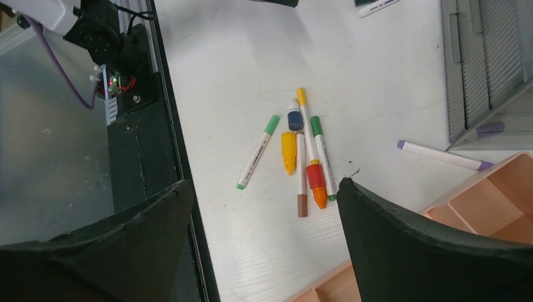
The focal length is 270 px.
Query: If the gripper moves 8 cm in the direction it points, is it still short of the yellow marker @ (287, 136), or not?
Result: Yes.
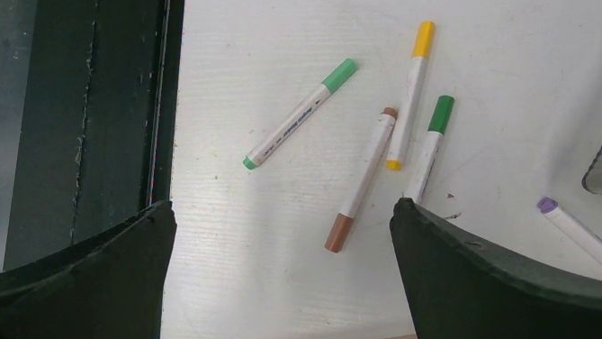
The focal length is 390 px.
Query: If the gripper moves 7.3 cm in the direction it points, is it still short of the green marker @ (345, 70), or not?
Result: Yes.
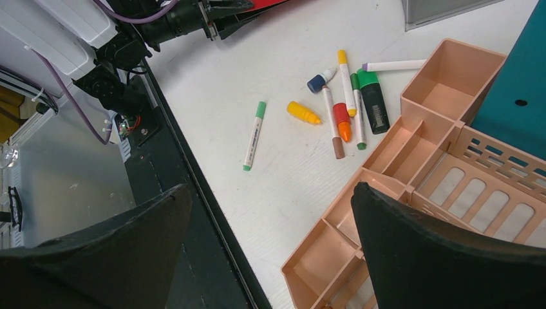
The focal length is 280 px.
Query: If the gripper moves 10 cm in the direction it points, is it still short of the green highlighter @ (370, 88), or not?
Result: Yes.
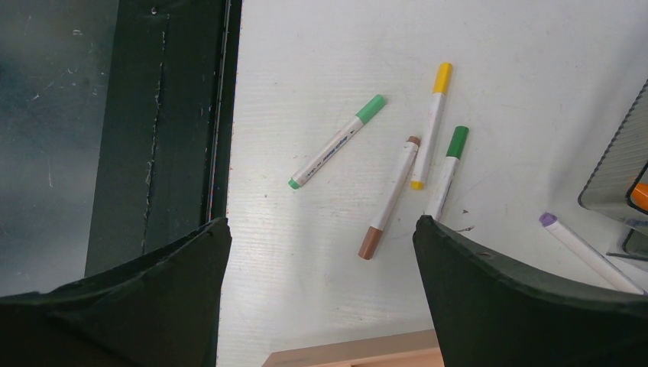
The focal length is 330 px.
Query: If the gripper moves 8 cm in the direction it points, is it still short of the brown marker @ (410, 145), or not?
Result: Yes.
